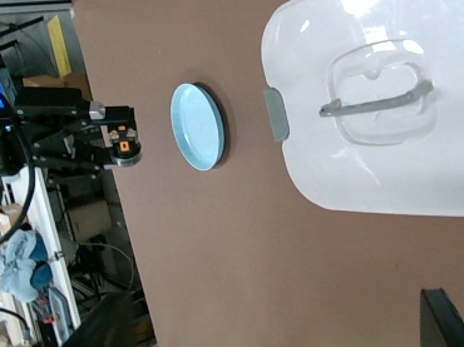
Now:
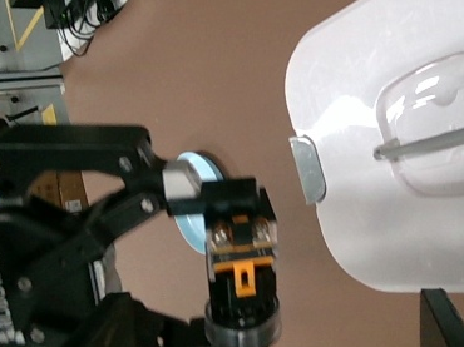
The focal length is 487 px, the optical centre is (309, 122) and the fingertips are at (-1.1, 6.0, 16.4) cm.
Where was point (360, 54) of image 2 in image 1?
[316, 32]
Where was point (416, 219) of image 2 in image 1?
[351, 159]
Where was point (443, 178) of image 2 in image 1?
[369, 131]
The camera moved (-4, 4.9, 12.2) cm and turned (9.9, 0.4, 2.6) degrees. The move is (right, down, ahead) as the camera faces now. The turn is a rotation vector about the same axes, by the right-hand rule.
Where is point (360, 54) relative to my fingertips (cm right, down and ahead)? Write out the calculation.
Match in image 1: (316, 32)
Lens distortion: small
Corrected for the turn = (316, 32) rotated by (-9.9, -0.4, -2.6) degrees = (310, 117)
Disparity in y = 117 - 54 = 63 px
Pixels from centre = 117 - 122 = -5 px
Depth = (focal length · move down - pixels from centre · move ahead) / disparity = (487 · 4.9 - (-5) · 12.2) / 63 = (2386.3 - (-61)) / 63 = 2447.3 / 63 = 38.8 cm
Right of the camera = (x - centre x) · depth / focal length = (360 - 309) · 38.8 / 487 = 4.1 cm
Down from the camera = (y - centre y) · depth / focal length = (54 - 122) · 38.8 / 487 = -5.4 cm
From the fingertips = (right, down, depth) - fingertips = (4.1, -5.4, 38.8) - (-1.1, 6.0, 16.4) = (5.2, -11.4, 22.4) cm
Is that point where the fingertips would close? no
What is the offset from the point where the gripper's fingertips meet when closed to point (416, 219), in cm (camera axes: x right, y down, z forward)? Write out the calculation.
Match in image 1: (351, 159)
Lens distortion: small
Corrected for the turn = (351, 159) rotated by (-9.9, -0.4, -2.6) degrees = (352, 244)
Disparity in x = 352 - 416 = -64 px
Pixels from centre = 352 - 309 = 43 px
Depth = (focal length · move right - pixels from centre · move ahead) / disparity = (487 · (-4) - 43 · 12.2) / (-64) = (-1948 - 524.6) / (-64) = -2472.6 / (-64) = 38.6 cm
Right of the camera = (x - centre x) · depth / focal length = (416 - 309) · 38.6 / 487 = 8.5 cm
Down from the camera = (y - centre y) · depth / focal length = (219 - 122) · 38.6 / 487 = 7.7 cm
From the fingertips = (right, down, depth) - fingertips = (8.5, 7.7, 38.6) - (-1.1, 6.0, 16.4) = (9.6, 1.7, 22.2) cm
Is that point where the fingertips would close? no
